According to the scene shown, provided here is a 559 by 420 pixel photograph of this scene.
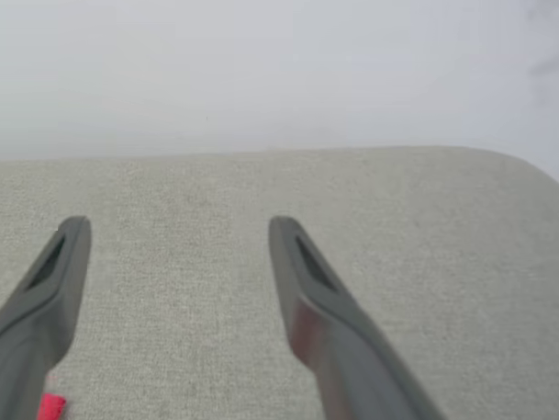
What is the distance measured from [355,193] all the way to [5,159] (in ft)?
1.695

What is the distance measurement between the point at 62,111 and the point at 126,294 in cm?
39.9

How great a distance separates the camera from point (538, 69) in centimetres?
64.5

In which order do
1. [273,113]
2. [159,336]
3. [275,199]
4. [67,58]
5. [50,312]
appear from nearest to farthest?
[50,312] → [159,336] → [275,199] → [67,58] → [273,113]

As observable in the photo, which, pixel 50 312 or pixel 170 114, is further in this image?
pixel 170 114

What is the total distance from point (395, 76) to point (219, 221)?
1.206 ft

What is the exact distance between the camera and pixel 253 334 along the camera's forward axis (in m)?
0.283

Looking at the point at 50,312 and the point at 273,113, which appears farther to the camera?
the point at 273,113

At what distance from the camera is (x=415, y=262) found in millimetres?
350

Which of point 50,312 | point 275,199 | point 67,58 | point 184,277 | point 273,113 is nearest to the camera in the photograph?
point 50,312

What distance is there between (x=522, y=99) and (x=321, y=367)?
683 mm

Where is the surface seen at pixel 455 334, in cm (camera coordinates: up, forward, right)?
(-7.6, 30.2, 10.4)

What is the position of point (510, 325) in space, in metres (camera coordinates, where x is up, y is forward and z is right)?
(-0.072, 0.315, 0.141)

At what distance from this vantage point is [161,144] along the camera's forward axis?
24.89 inches

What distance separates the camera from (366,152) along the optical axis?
49.5 centimetres

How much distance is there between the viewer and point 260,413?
0.802ft

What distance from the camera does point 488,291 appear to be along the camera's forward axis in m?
0.335

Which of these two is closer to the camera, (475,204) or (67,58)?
(475,204)

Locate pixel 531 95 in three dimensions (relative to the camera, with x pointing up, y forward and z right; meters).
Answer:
(0.151, 0.665, 0.323)

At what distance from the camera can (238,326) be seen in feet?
0.937

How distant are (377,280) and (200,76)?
377 millimetres

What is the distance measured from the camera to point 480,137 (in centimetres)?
69.2

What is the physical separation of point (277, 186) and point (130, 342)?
0.208 meters
